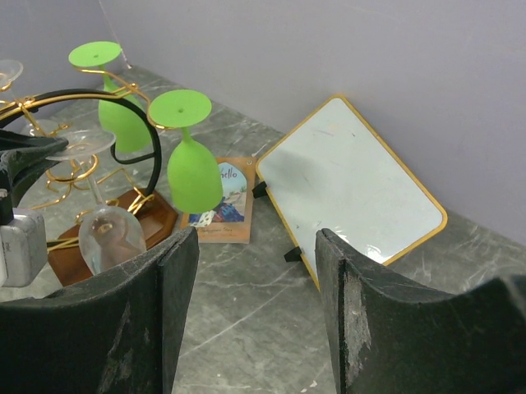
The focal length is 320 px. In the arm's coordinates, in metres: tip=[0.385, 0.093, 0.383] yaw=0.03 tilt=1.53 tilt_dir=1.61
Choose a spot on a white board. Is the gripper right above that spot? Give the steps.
White board: pixel (333, 176)
Going straight down, the gripper lands at: (275, 368)
Offset right in the image ~ 0.099 m
Offset up in the image ~ 0.270 m
Image right, in the arm's axes = (cos(yaw), sin(yaw)) = (cos(0.03), sin(0.03)) = (1.000, 0.030)
Image up, in the arm's axes = (-sin(yaw), cos(yaw)) = (-0.030, 1.000)
Move = offset right * image right + offset up * image up = 0.099 * (1.000, 0.030) + 0.270 * (-0.030, 1.000) = (0.091, 0.273) m
Target = tip + move = (0.385, 0.093) + (0.091, 0.273) = (0.476, 0.366) m
Length of the move = sqrt(0.091**2 + 0.273**2) = 0.288 m
Lined up (within 0.02 m)? 0.288 >= 0.02, so no
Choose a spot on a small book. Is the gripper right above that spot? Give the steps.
Small book: pixel (225, 225)
Going straight down, the gripper lands at: (275, 368)
Offset right in the image ~ -0.088 m
Offset up in the image ~ 0.229 m
Image right, in the arm's axes = (cos(yaw), sin(yaw)) = (cos(0.03), sin(0.03)) = (1.000, 0.030)
Image up, in the arm's axes = (-sin(yaw), cos(yaw)) = (-0.030, 1.000)
Move = offset right * image right + offset up * image up = -0.088 * (1.000, 0.030) + 0.229 * (-0.030, 1.000) = (-0.095, 0.226) m
Target = tip + move = (0.385, 0.093) + (-0.095, 0.226) = (0.290, 0.319) m
Length of the move = sqrt((-0.095)**2 + 0.226**2) = 0.245 m
Lined up (within 0.02 m)? 0.245 >= 0.02, so no
